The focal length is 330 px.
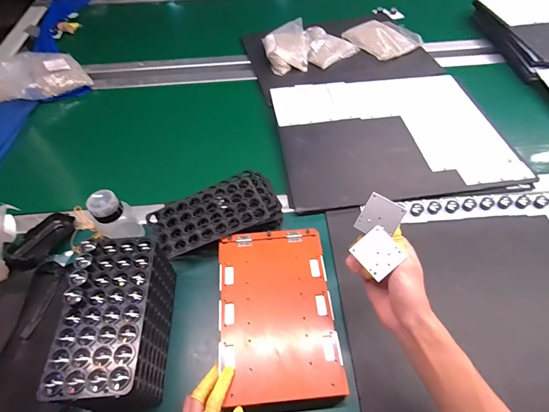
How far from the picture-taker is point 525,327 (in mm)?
488

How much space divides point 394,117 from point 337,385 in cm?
58.7

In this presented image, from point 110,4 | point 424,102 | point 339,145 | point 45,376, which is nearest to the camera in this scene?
point 45,376

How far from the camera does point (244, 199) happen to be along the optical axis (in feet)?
1.914

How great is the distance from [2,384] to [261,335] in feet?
1.181

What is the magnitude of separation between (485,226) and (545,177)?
19.7 cm

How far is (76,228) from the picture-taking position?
603mm

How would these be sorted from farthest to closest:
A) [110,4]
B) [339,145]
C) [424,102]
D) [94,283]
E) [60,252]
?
[110,4]
[424,102]
[339,145]
[60,252]
[94,283]

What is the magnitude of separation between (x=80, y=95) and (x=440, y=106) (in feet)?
3.010

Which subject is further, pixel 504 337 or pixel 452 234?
pixel 452 234

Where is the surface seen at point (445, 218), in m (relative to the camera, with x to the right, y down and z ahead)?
(0.313, 0.023, 0.600)

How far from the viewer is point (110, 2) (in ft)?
3.838

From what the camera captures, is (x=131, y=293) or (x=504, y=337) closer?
(x=131, y=293)

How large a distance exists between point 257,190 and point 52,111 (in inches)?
25.61

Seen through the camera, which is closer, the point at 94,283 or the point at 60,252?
the point at 94,283

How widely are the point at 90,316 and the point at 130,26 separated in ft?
3.622

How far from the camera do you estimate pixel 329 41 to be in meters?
0.926

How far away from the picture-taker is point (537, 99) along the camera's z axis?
80.5cm

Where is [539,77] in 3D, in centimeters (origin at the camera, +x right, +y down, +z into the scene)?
(65.4, -31.7, 80.7)

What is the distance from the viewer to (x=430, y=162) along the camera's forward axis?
66.7 centimetres

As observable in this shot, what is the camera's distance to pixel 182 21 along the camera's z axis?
1186 mm

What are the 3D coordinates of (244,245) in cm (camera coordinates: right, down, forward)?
(-5.0, 6.6, 54.2)

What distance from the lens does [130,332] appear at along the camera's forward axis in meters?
0.388
